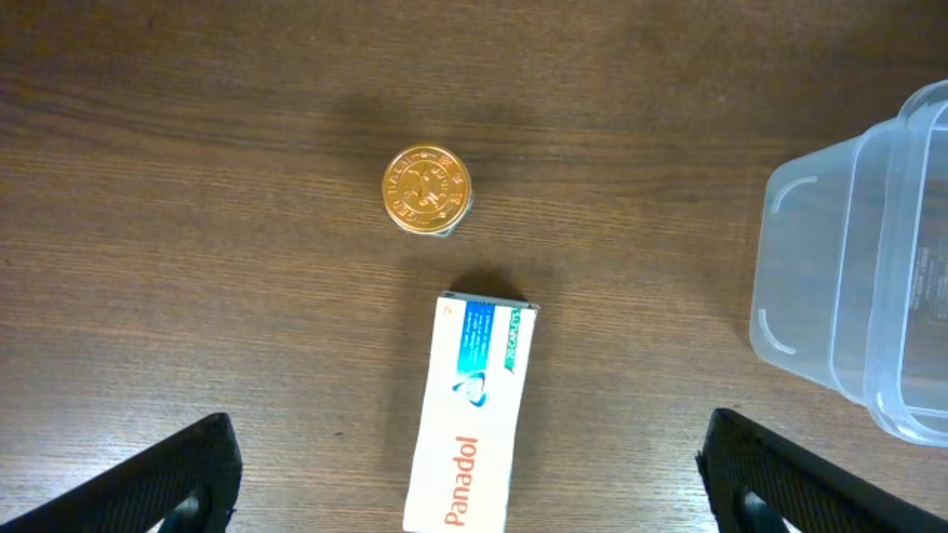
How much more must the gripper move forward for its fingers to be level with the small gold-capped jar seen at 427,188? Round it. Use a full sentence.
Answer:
The gripper's remaining advance to be level with the small gold-capped jar seen at 427,188 is 14 centimetres.
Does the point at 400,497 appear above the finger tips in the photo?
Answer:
No.
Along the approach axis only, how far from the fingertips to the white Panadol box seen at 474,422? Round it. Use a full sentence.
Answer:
The fingertips would draw even with the white Panadol box seen at 474,422 after a forward move of 10 centimetres.
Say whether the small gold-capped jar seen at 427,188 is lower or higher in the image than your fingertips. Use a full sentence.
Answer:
In the image, the small gold-capped jar seen at 427,188 appears higher than the fingertips.
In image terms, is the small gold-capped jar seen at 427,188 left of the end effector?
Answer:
yes
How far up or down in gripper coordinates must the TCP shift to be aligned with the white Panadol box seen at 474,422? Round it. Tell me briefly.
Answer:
It's 10 centimetres down.
